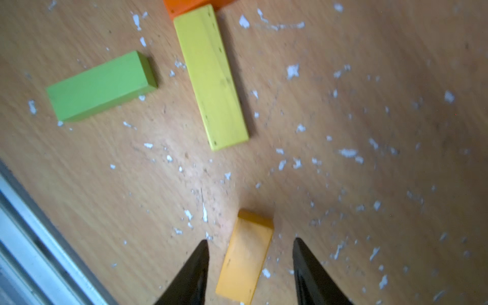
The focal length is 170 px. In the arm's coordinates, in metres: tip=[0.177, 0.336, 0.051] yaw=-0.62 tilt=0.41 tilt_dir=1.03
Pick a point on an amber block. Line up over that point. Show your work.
Amber block: pixel (245, 256)
Going straight down, the gripper lands at: (247, 223)
Error right in the image ≈ -0.002 m
Error up in the image ≈ -0.023 m
Image right, in the arm's axes = (cos(yaw), sin(yaw)) = (cos(-0.62), sin(-0.62)) = (0.814, -0.581)
Image up, in the arm's axes = (-sin(yaw), cos(yaw)) = (0.581, 0.814)
Move = error right * image right + error up * image up = -0.002 * (0.814, -0.581) + (-0.023) * (0.581, 0.814) = (-0.015, -0.018) m
New position = tip + move = (0.177, 0.336) + (-0.015, -0.018) = (0.162, 0.318) m
Length of the move = sqrt((-0.015)^2 + (-0.018)^2) = 0.023 m
Lined up before moving (within 0.02 m)? 0.023 >= 0.02, so no
